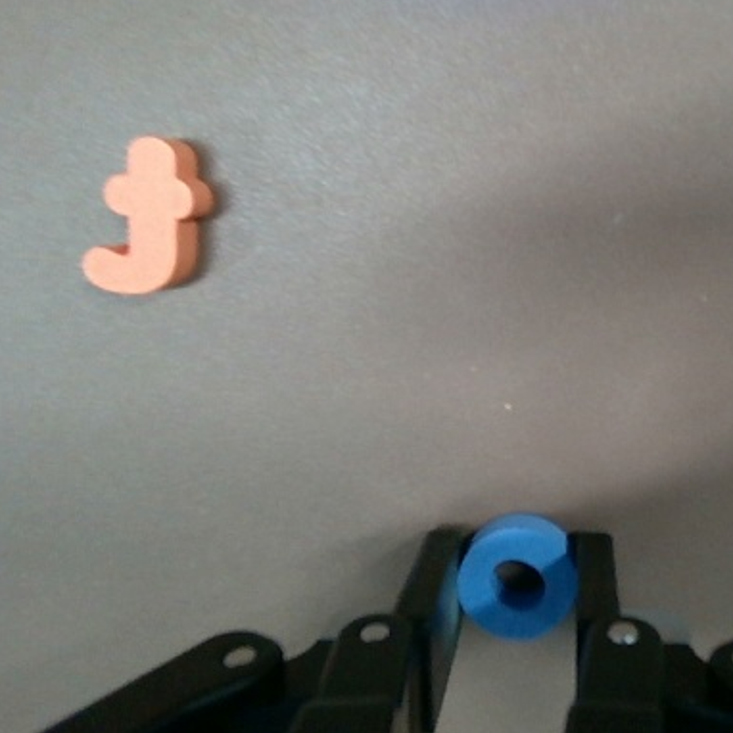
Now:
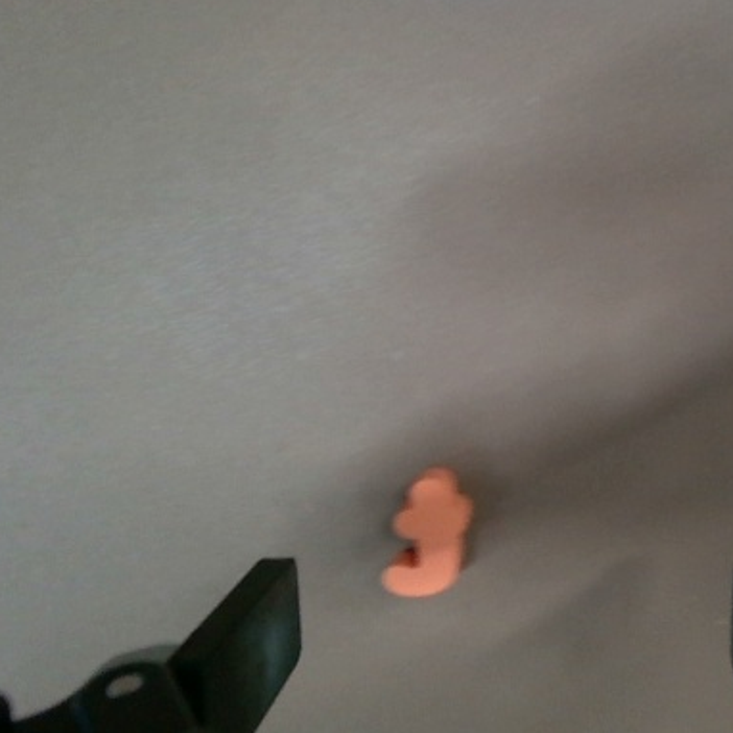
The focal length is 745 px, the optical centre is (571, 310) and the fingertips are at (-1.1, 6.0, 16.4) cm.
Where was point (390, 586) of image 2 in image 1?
[90, 275]
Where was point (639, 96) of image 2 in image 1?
out of view
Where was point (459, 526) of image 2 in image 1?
[184, 209]
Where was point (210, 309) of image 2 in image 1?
out of view
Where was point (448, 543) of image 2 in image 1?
[166, 229]
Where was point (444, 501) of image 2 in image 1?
[165, 169]
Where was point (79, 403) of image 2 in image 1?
out of view
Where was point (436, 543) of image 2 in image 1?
[151, 226]
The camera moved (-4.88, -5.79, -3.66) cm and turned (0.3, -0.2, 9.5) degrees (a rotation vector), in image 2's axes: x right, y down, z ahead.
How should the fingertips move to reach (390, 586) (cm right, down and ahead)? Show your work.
Same point in image 1: (90, 275)
Lens distortion: small
Without the rotation = (90, 275) rotated by (-0.3, 0.2, -9.5) degrees = (95, 358)
Disparity in x = 95 - 390 = -295 px
Pixels from centre = 95 - 571 = -476 px
Depth = (focal length · move right - pixels from centre · move ahead) / disparity = (745 · (-4.88) - (-476) · (-3.66)) / (-295) = (-3635.6 - 1742.16) / (-295) = -5377.76 / (-295) = 18.2 cm
Right of the camera = (x - centre x) · depth / focal length = (390 - 571) · 18.2 / 745 = -4.4 cm
Down from the camera = (y - centre y) · depth / focal length = (586 - 310) · 18.2 / 745 = 6.7 cm
From the fingertips = (right, down, depth) - fingertips = (-4.4, 6.7, 18.2) - (-1.1, 6.0, 16.4) = (-3.3, 0.7, 1.8) cm
Between the fingers? no
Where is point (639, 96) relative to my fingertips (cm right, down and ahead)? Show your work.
Same point in image 1: out of view, so can't triangulate
Depth by eye ≈ 17.1 cm
Right of the camera = (x - centre x) · depth / focal length = (639 - 571) · 17.1 / 745 = 1.6 cm
Down from the camera = (y - centre y) · depth / focal length = (96 - 310) · 17.1 / 745 = -4.9 cm
From the fingertips = (right, down, depth) - fingertips = (1.6, -4.9, 17.1) - (-1.1, 6.0, 16.4) = (2.7, -10.9, 0.7) cm
Between the fingers? no
